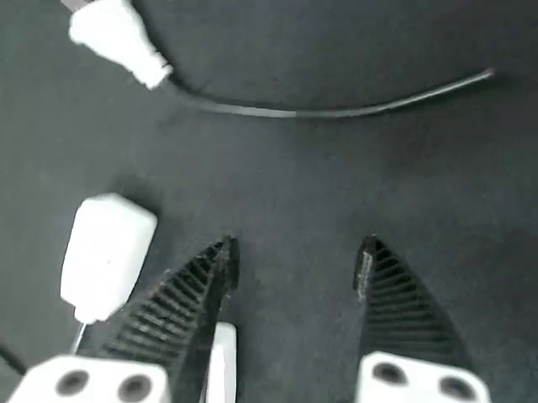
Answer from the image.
gripper opening for the white socket block at pixel (x=108, y=256) = 3.3 centimeters
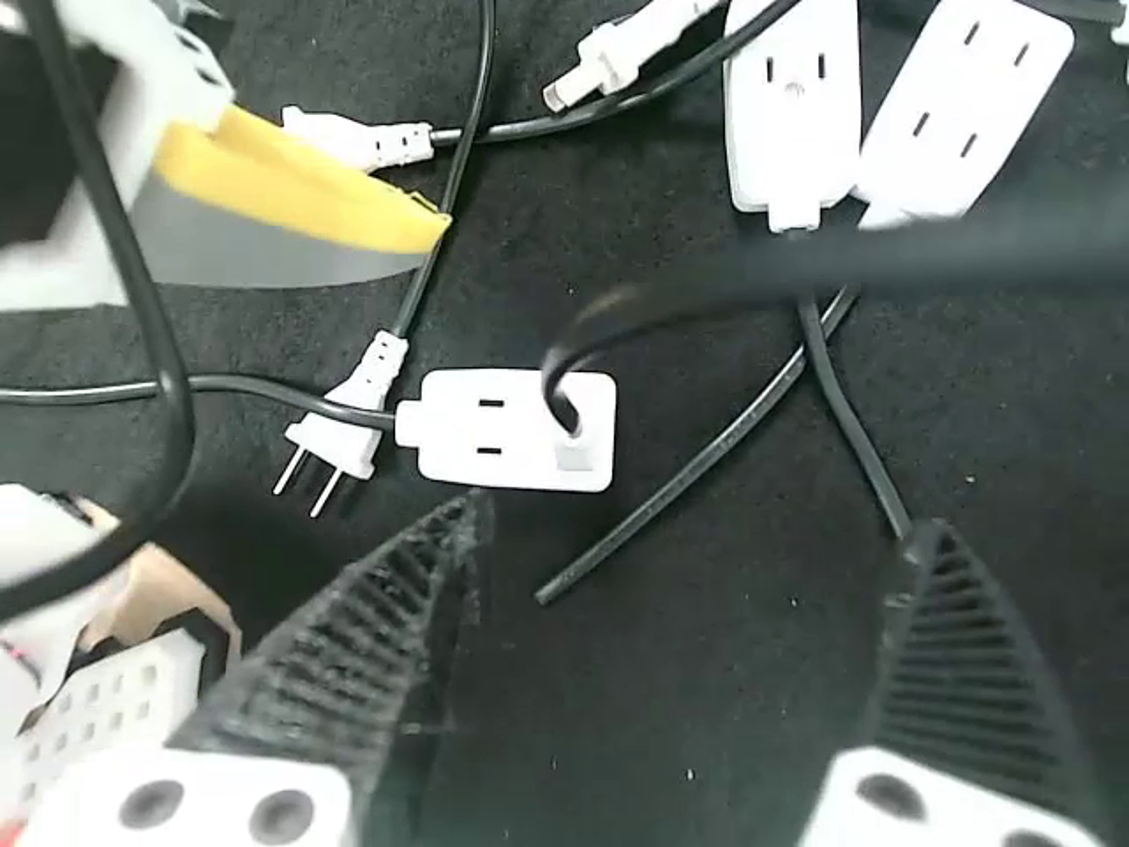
gripper opening for the outlet at pixel (x=501, y=431) = 3.0 centimeters
